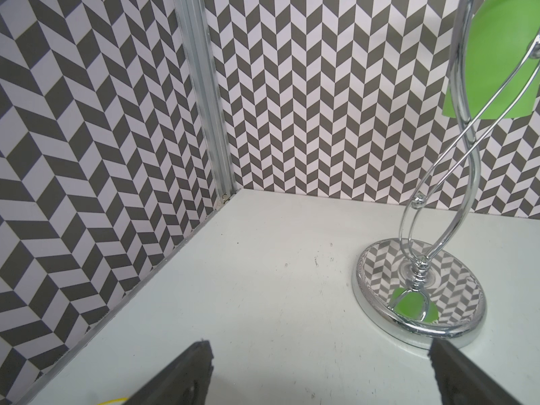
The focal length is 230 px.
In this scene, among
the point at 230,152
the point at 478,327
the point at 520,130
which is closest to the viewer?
the point at 478,327

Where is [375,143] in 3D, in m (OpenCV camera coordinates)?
(0.201, -0.104, 0.402)

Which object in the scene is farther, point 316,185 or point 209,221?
point 316,185

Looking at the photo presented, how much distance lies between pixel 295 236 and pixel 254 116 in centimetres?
24.0

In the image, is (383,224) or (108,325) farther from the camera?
(383,224)

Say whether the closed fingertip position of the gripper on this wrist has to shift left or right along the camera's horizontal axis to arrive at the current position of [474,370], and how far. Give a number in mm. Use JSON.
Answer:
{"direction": "right", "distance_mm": 45}

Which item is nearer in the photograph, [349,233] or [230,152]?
[349,233]

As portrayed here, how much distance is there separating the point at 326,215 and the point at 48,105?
37.3cm

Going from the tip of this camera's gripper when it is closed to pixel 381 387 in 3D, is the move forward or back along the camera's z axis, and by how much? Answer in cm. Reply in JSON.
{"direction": "forward", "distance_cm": 8.5}

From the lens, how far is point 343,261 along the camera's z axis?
0.310 metres

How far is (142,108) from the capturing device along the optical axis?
0.369 m

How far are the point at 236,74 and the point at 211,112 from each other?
8.5 centimetres

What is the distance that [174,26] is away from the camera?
416 millimetres

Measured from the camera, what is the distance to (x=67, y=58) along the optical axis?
11.27 inches

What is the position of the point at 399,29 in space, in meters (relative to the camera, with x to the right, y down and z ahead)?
(0.195, -0.243, 0.326)

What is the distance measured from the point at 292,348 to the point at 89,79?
0.354 meters

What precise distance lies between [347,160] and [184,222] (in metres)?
0.334

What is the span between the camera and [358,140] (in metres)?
0.410

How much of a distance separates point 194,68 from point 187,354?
0.462 m

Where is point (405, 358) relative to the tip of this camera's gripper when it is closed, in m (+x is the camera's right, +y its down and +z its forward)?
(0.112, 0.084, 0.100)

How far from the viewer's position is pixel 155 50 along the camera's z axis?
1.262 feet

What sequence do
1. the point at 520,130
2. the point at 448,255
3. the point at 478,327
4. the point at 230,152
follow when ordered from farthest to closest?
1. the point at 230,152
2. the point at 520,130
3. the point at 448,255
4. the point at 478,327

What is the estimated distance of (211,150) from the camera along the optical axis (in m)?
0.513

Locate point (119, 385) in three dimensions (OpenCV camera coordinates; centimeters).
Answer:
(-13.1, 15.2, 21.9)

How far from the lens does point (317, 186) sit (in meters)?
0.484

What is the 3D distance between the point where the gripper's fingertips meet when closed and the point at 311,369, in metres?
0.142

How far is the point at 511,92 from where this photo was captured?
0.588ft
